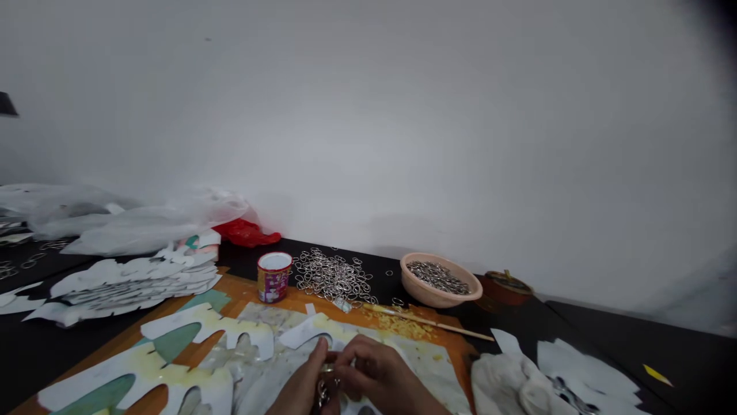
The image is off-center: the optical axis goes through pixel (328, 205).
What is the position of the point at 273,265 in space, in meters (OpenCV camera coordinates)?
(-0.116, 0.168, 0.381)

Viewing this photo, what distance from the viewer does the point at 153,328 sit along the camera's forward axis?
12.67 inches

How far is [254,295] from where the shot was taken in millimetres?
420

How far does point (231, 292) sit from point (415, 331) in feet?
1.371

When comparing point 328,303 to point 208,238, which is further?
point 208,238

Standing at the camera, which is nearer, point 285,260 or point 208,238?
point 285,260

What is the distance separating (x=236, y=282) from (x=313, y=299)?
0.664 feet

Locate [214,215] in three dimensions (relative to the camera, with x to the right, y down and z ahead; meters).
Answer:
(-0.367, 0.042, 0.583)

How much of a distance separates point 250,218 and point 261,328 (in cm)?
45.8

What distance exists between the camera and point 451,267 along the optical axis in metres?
0.519

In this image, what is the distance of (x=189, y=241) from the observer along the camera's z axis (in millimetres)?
528

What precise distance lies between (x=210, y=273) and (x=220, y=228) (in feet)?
0.577

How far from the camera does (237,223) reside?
602 millimetres

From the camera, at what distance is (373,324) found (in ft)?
1.258

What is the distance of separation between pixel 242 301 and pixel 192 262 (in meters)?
0.186

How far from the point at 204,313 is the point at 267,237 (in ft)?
1.022

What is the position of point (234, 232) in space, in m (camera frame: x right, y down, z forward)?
(-0.300, 0.113, 0.581)

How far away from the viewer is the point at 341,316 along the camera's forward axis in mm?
393

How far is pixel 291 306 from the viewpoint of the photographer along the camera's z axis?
0.402 meters

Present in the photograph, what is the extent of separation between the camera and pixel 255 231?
2.064ft
